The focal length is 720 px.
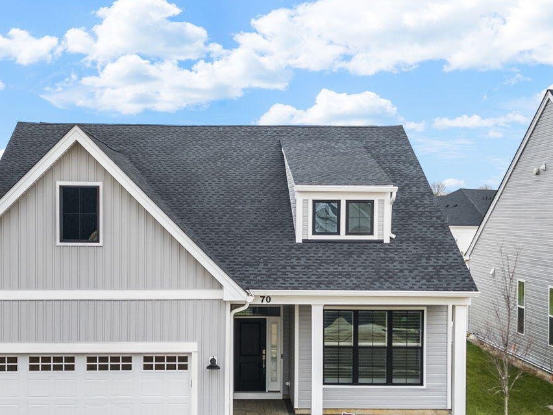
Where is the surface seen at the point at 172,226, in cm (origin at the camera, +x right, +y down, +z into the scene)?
(-188, 35, 1282)

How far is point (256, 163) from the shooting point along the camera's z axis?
61.9 feet

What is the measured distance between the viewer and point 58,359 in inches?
502

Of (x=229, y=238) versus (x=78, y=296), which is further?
(x=229, y=238)

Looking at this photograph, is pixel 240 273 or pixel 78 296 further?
pixel 240 273

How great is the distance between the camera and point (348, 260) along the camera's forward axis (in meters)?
15.6

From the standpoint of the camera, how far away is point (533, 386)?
1990 cm

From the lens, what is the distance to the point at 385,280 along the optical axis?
15.1m

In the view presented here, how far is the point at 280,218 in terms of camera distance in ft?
55.4

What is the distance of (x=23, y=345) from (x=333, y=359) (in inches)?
266

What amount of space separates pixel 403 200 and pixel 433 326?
132 inches

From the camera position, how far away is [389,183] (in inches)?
645

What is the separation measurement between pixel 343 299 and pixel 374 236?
6.99 feet

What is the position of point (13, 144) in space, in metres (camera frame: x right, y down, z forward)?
(-6.84, -1.62, 18.44)

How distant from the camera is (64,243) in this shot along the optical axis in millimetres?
12753

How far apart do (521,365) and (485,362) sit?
6.47ft

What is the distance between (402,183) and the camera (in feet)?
60.0

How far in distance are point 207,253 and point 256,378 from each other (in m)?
5.24

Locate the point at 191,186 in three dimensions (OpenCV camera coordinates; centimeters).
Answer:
(-213, -51, 1776)

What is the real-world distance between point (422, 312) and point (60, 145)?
333 inches
